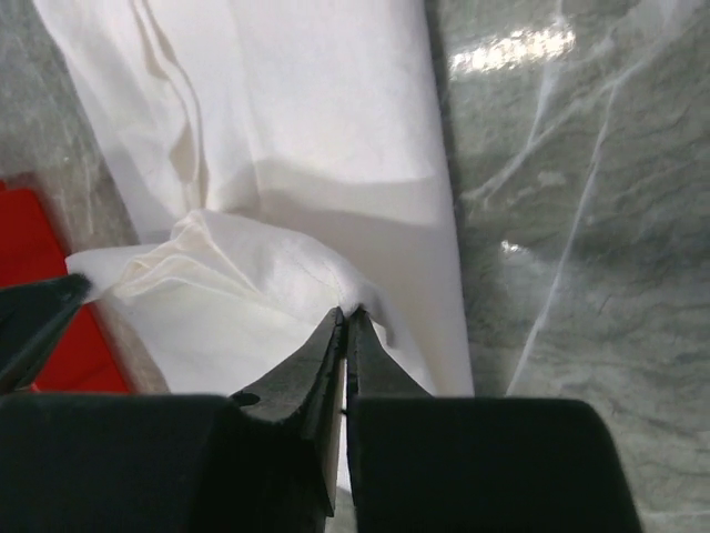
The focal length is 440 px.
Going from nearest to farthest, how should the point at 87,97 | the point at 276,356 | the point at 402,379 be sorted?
the point at 402,379 → the point at 276,356 → the point at 87,97

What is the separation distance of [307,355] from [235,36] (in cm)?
15.6

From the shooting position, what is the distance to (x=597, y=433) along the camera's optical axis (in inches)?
1.27

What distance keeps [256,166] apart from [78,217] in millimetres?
274

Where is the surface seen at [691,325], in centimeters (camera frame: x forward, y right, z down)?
(13.9, 10.5, 2.0)

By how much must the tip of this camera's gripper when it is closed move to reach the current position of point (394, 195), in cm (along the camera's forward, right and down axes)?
(2.6, 1.8, -4.6)

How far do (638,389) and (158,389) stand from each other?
43.5 centimetres

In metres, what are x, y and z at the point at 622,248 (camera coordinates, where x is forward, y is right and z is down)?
(0.141, 0.085, -0.005)

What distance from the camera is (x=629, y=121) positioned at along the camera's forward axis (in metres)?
0.127

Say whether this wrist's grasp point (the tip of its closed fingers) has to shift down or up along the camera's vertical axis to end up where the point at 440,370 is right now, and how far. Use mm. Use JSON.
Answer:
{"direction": "down", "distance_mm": 29}

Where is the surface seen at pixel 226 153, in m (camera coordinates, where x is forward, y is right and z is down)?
(0.217, -0.068, -0.055)

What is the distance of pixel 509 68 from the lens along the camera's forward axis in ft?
0.458

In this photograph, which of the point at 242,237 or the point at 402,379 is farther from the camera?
the point at 242,237

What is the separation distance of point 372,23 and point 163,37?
12.7cm

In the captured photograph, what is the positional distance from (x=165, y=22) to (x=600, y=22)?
0.195 m

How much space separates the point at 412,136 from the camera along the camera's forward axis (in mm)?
160

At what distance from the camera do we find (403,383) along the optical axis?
0.084 meters

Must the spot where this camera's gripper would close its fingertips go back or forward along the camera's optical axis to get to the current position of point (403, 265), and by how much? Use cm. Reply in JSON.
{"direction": "forward", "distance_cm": 3.9}

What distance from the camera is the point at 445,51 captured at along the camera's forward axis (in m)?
0.149

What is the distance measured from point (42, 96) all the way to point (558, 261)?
39.0 centimetres

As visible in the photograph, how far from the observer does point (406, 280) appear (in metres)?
0.189

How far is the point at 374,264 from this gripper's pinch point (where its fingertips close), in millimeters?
51

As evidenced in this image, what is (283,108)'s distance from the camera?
188 mm

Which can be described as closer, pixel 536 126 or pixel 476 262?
pixel 536 126

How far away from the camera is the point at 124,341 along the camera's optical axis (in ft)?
1.480

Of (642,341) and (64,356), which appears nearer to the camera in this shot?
(642,341)

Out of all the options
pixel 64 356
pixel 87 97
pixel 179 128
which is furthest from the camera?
pixel 64 356
